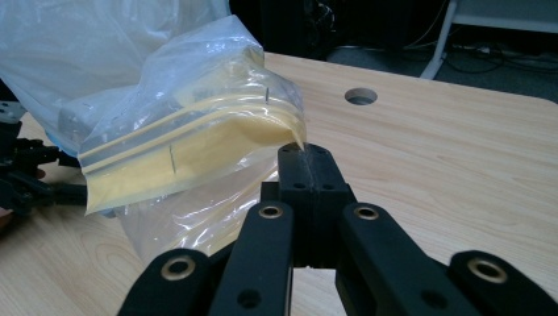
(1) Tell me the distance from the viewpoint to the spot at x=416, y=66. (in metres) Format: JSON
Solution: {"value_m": 1.668}
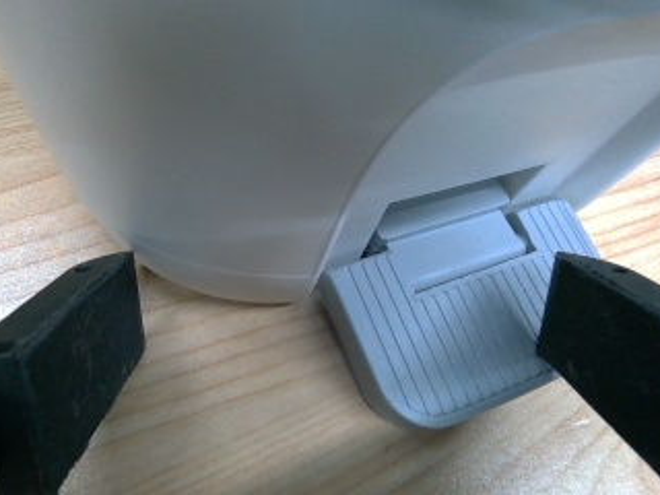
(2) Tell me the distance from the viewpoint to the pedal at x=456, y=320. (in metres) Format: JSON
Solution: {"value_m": 0.097}
